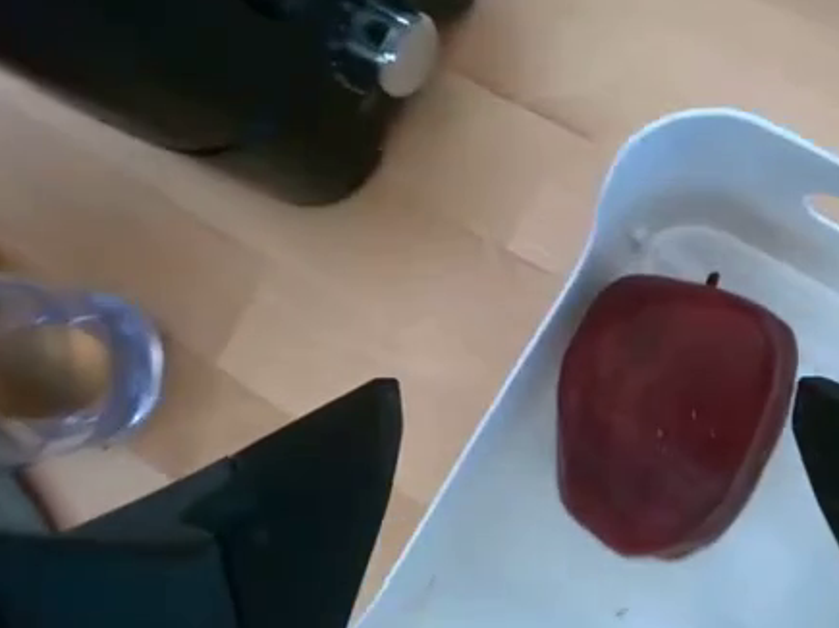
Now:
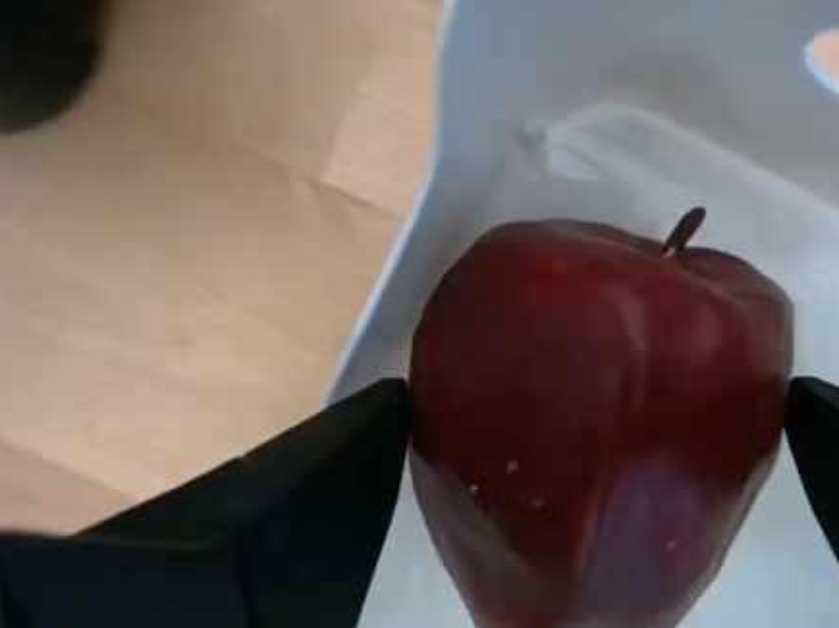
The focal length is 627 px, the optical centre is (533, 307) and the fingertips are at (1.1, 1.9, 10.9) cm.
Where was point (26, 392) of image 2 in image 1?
[296, 372]
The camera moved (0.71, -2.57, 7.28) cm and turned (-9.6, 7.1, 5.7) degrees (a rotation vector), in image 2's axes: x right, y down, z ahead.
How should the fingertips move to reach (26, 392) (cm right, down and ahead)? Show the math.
Same point in image 1: (296, 372)
Lens distortion: small
With the camera's turn undone = (296, 372) rotated by (9.6, -7.1, -5.7) degrees = (207, 296)
Shift in x = 207 − 26 = 181 px
Pixels from centre = 207 − 533 = -326 px
Depth = (focal length × move right − pixels from centre × move ahead) ÷ shift = (627 × 0.71 − (-326) × 7.28) ÷ 181 = (445.17 − (-2373.28)) ÷ 181 = 2818.45 ÷ 181 = 15.6 cm
Right of the camera ≈ -12.8 cm
Down from the camera ≈ 2.1 cm
Offset = (right, down, depth) − fingertips = (-12.8, 2.1, 15.6) − (1.1, 1.9, 10.9) = (-13.9, 0.2, 4.7) cm
If I closed now, would that point be between the fingertips? no
